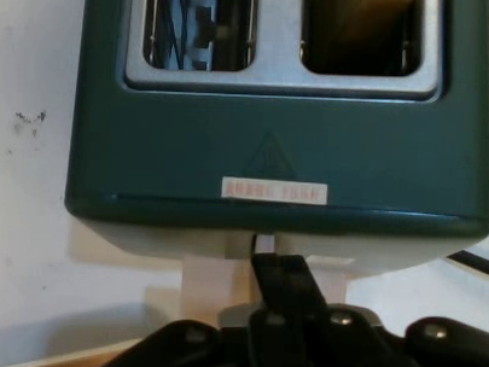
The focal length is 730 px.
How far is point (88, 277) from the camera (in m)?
0.38
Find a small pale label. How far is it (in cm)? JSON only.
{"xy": [245, 188], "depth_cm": 21.8}
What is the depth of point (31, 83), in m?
0.41
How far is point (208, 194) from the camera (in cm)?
21.9
